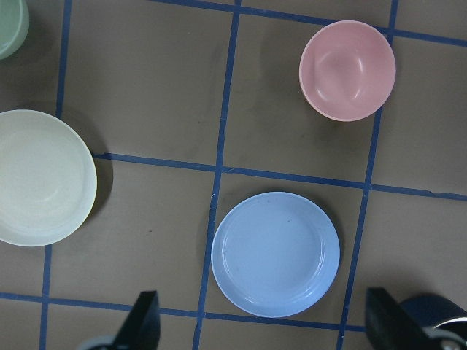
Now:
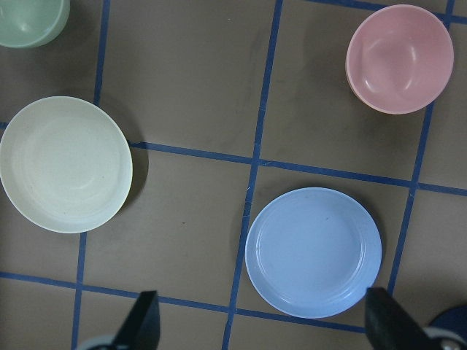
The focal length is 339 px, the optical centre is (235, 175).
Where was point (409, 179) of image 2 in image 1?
[363, 180]
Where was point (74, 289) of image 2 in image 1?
[40, 302]
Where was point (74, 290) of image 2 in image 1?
[40, 304]
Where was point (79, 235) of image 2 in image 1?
[44, 248]
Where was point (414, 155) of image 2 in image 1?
[366, 159]
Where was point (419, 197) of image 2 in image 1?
[372, 198]
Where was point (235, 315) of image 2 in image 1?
[204, 319]
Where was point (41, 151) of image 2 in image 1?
[3, 165]
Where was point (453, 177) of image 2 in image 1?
[402, 178]
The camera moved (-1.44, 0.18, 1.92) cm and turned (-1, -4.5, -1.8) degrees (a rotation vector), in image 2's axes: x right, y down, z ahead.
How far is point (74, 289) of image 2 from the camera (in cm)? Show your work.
Same point in image 1: (40, 302)
Lens distortion: small
Corrected for the turn = (40, 302) rotated by (1, 4.5, 1.8) degrees = (71, 285)
Disparity in y = 285 - 289 = -4 px, too small to triangulate
Estimated depth ≈ 54.1 cm
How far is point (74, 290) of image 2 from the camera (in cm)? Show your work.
Same point in image 1: (40, 304)
Lens distortion: small
Corrected for the turn = (40, 304) rotated by (1, 4.5, 1.8) degrees = (71, 287)
Disparity in x = 71 - 74 = -3 px, too small to triangulate
Estimated depth ≈ 54.1 cm
